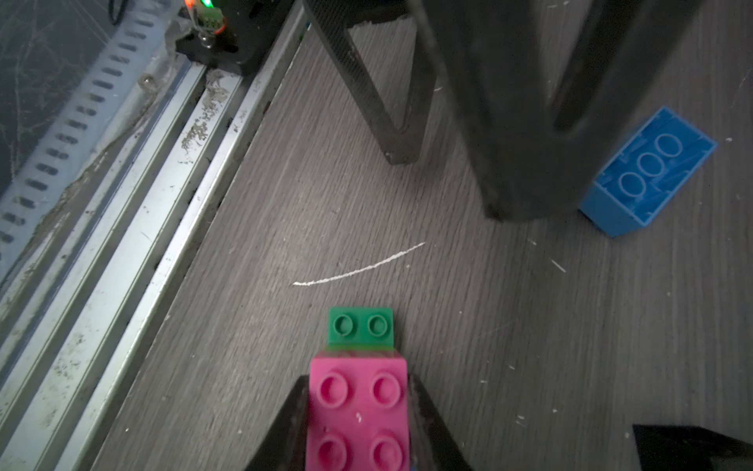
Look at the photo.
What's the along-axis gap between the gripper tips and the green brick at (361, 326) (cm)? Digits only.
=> 3.1
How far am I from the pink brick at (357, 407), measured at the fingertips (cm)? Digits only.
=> 1.3
